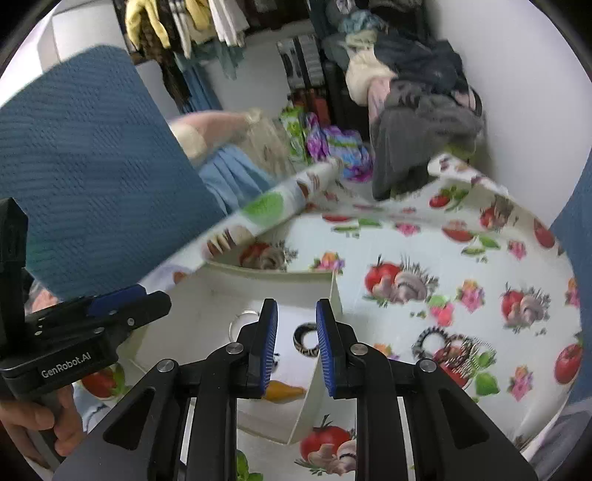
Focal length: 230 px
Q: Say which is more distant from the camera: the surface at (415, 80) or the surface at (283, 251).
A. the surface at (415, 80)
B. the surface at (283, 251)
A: A. the surface at (415, 80)
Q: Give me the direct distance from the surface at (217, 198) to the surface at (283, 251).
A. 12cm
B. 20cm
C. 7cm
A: B. 20cm
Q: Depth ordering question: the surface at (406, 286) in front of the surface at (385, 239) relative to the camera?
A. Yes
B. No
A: A. Yes
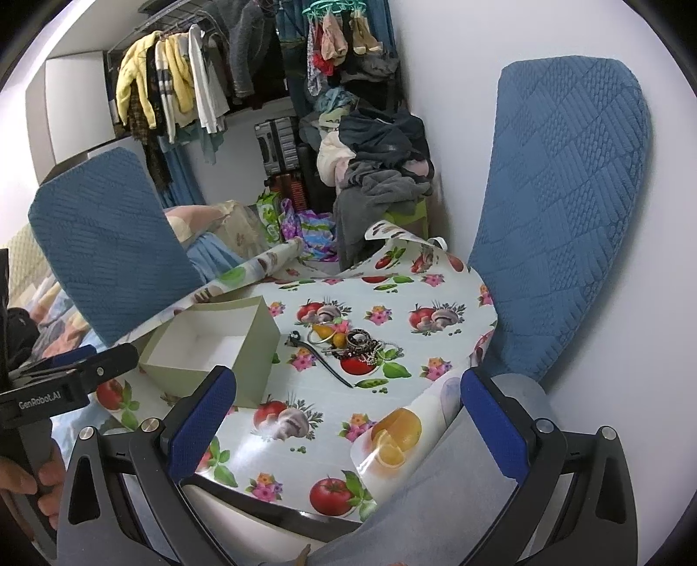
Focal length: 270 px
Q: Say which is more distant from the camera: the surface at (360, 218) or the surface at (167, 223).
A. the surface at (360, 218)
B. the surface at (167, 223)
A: A. the surface at (360, 218)
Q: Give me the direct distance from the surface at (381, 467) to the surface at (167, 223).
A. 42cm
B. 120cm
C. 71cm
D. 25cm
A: C. 71cm
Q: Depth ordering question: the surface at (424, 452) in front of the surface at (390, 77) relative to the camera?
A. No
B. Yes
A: B. Yes
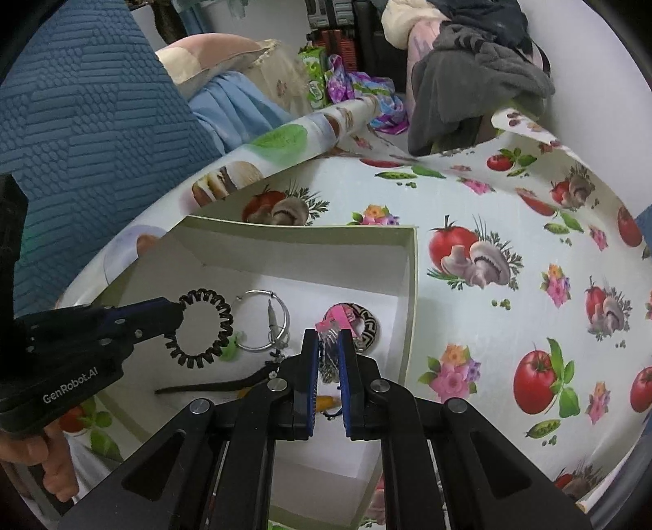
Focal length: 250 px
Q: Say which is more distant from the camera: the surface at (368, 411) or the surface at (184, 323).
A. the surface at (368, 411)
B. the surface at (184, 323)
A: B. the surface at (184, 323)
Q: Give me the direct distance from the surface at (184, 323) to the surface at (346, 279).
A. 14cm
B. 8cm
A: A. 14cm
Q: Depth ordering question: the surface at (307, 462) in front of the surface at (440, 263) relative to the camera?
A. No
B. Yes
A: B. Yes
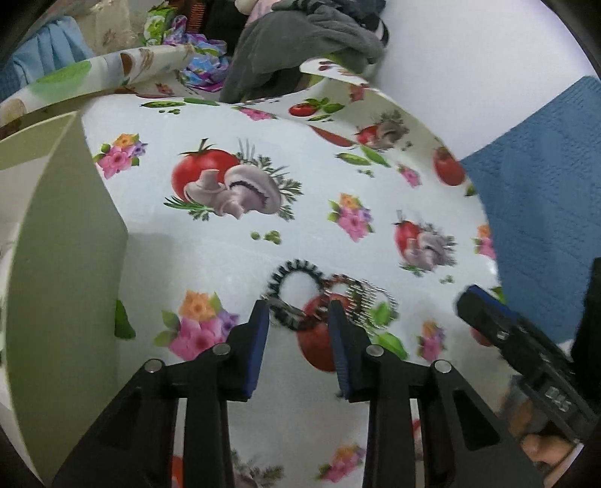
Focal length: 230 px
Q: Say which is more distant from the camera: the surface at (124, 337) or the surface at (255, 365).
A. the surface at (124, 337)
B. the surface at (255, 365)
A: A. the surface at (124, 337)
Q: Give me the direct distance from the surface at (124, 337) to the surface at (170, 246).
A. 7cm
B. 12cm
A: A. 7cm
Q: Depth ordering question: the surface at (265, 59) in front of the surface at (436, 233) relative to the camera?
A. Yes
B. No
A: B. No
